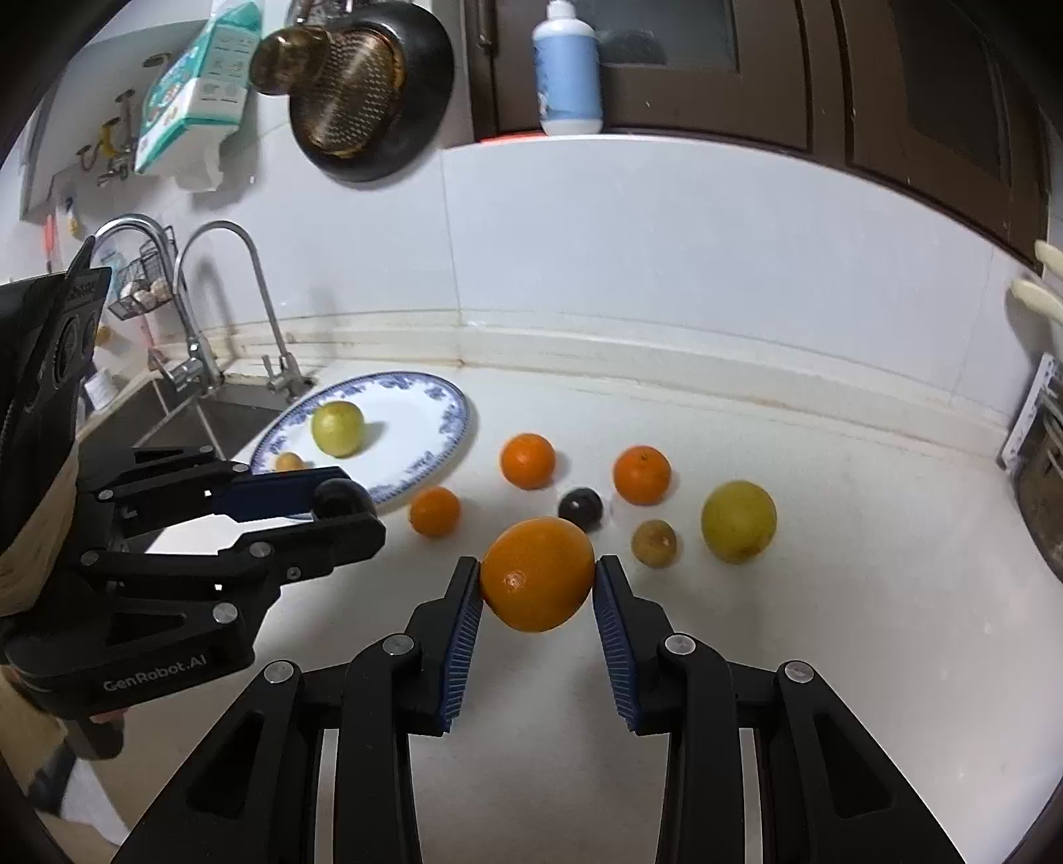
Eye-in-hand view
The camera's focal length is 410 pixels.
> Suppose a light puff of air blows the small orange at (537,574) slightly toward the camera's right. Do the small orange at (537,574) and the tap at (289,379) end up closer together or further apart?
further apart
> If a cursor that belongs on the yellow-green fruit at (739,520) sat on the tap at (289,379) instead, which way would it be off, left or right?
left
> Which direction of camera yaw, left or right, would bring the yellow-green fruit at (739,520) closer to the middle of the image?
right
